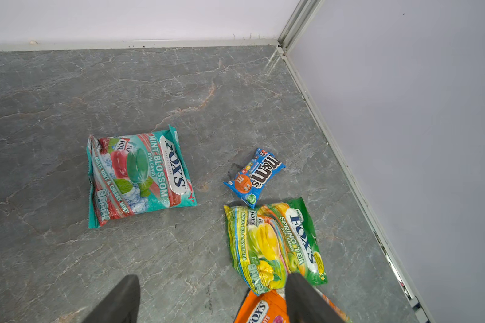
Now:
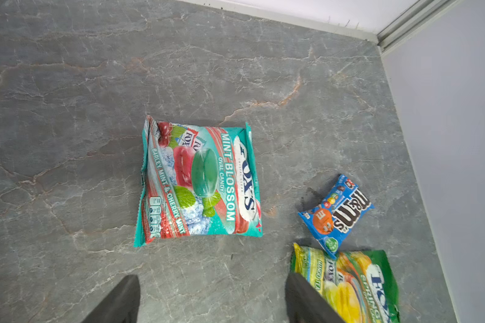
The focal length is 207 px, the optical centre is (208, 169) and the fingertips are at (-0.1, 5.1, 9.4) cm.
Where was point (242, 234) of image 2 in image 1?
[177, 205]
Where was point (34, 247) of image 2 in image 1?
[13, 249]
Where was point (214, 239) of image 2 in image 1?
[159, 216]
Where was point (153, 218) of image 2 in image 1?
[102, 205]
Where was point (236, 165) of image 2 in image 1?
[163, 156]
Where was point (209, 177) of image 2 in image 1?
[141, 168]
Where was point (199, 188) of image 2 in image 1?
[134, 177]
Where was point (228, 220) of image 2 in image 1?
[162, 196]
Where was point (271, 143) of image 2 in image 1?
[196, 137]
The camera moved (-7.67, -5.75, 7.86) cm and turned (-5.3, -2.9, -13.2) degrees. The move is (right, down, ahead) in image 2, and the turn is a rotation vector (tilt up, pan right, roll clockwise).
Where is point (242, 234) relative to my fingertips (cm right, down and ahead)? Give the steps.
Match in image 1: (177, 205)
Lens distortion: small
Corrected for the turn = (177, 205) rotated by (5.3, 2.9, 13.2) degrees = (183, 179)
Shift in x = 183 - 242 = -59 px
Pixels from centre = 183 - 208 = -25 px
Depth = (focal length * move right - pixels from centre * move ahead) / shift = (207 * (-7.67) - (-25) * 7.86) / (-59) = (-1587.69 - (-196.5)) / (-59) = -1391.19 / (-59) = 23.6 cm
Right of the camera ≈ 3.8 cm
Down from the camera ≈ 6.9 cm
From the fingertips = (right, down, depth) - fingertips = (3.8, 6.9, 23.6) - (-0.1, 5.1, 9.4) = (3.9, 1.8, 14.2) cm
If I closed now, would that point be between the fingertips? no
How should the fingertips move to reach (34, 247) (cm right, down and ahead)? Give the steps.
Match in image 1: (13, 249)
Lens distortion: small
Corrected for the turn = (13, 249) rotated by (5.3, 2.9, 13.2) degrees = (26, 183)
Shift in y = 183 - 247 = -64 px
Pixels from centre = 183 - 169 = 14 px
Depth = (focal length * move down - pixels from centre * move ahead) / shift = (207 * (-5.75) - 14 * 7.86) / (-64) = (-1190.25 - 110.04) / (-64) = -1300.29 / (-64) = 20.3 cm
Right of the camera ≈ -17.2 cm
Down from the camera ≈ 7.2 cm
From the fingertips = (right, down, depth) - fingertips = (-17.2, 7.2, 20.3) - (-0.1, 5.1, 9.4) = (-17.1, 2.1, 10.9) cm
If I closed now, would that point be between the fingertips? no
